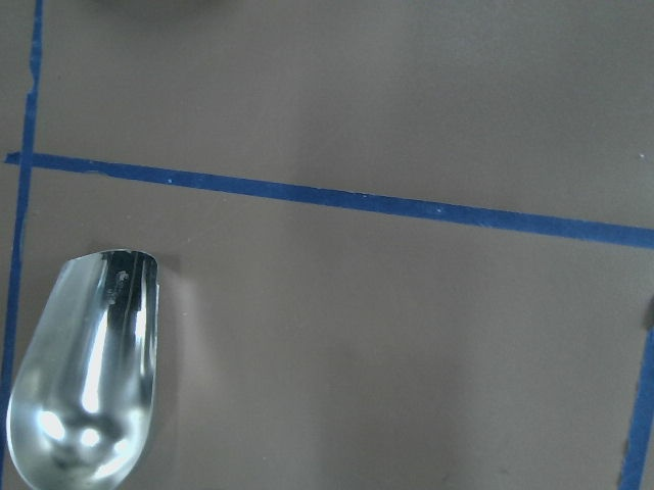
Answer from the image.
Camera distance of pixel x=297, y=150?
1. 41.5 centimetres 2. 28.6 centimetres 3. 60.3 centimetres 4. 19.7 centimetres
2. 28.6 centimetres
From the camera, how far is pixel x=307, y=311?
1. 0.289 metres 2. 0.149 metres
1. 0.289 metres
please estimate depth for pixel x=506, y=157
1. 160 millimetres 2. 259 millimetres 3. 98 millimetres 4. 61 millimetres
2. 259 millimetres
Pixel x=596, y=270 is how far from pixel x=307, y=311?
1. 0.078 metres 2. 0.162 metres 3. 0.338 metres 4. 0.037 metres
2. 0.162 metres
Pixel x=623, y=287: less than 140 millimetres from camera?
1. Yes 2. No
2. No
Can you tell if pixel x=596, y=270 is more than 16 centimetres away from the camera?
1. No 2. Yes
2. Yes
